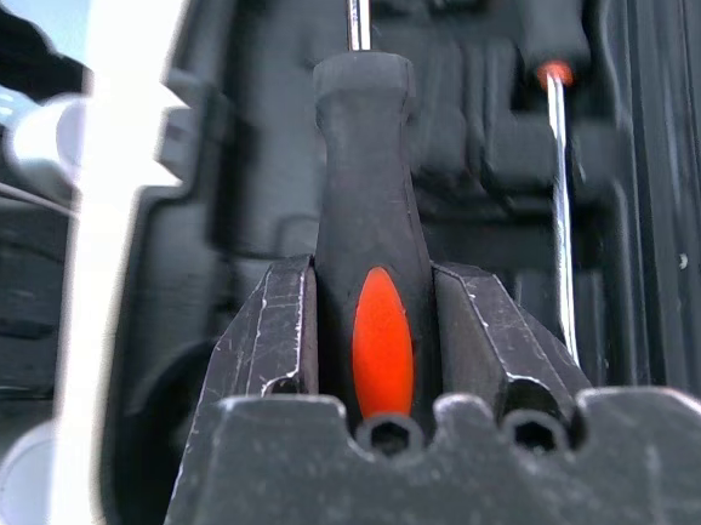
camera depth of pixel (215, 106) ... 0.143 metres.
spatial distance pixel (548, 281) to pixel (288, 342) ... 0.083 metres.
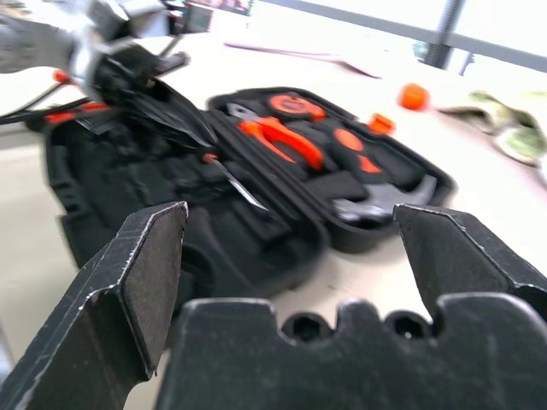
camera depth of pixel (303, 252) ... 0.228 metres.
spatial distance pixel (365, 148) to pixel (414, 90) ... 0.253 metres.
